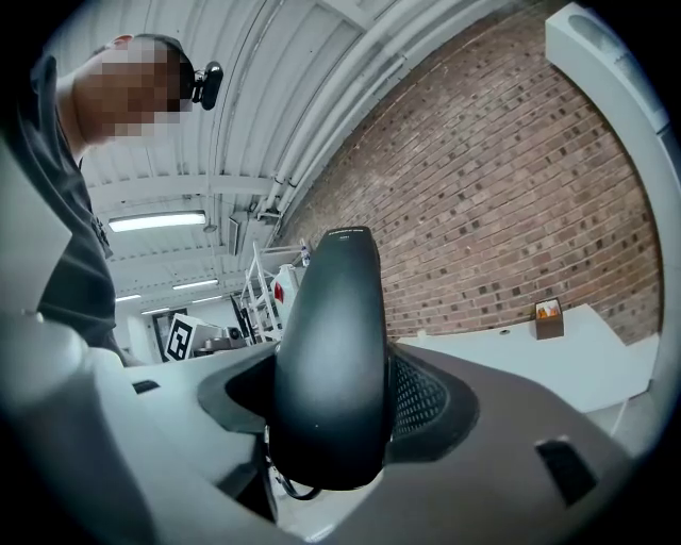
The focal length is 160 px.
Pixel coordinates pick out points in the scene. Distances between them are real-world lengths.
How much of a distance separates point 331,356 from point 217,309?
5.251 m

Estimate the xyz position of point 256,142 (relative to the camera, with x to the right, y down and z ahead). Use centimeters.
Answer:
(-86.8, -132.8, 135.2)

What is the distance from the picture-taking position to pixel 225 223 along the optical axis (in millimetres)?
2422

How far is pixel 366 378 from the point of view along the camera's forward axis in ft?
0.247

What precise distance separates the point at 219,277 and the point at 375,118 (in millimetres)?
4462

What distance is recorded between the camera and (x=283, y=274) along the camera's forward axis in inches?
45.81

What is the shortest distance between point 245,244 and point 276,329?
1.943 m

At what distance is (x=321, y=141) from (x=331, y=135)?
100 mm

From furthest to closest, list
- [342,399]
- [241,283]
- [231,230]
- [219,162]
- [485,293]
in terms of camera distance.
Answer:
[241,283]
[231,230]
[219,162]
[485,293]
[342,399]

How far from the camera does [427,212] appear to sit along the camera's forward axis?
0.911 meters

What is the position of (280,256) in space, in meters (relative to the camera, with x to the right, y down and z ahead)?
(-0.686, -0.121, 1.838)

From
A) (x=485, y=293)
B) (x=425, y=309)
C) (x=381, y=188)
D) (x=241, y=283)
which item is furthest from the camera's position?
(x=241, y=283)

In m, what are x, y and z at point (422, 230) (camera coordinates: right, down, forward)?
(0.547, -0.231, 0.952)

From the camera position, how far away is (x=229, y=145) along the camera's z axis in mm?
1246

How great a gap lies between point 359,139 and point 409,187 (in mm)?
695

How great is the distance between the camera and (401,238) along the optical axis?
1.080 metres

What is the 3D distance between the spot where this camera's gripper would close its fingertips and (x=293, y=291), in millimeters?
1045

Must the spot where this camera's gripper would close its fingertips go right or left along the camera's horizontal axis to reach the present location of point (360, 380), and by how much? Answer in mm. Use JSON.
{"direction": "right", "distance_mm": 19}

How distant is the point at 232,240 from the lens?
98.10 inches

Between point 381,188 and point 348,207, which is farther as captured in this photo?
point 348,207

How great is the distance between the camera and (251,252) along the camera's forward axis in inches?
122.26

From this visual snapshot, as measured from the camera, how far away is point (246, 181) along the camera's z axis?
1.691 meters

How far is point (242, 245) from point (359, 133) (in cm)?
268.0

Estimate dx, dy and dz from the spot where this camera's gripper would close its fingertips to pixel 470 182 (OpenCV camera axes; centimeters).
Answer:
(74.5, -51.8, 57.3)

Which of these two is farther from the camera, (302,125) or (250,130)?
(250,130)

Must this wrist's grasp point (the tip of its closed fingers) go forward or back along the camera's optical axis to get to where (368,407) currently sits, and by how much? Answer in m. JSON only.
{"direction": "back", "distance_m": 0.040}

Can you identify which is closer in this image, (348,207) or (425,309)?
(425,309)
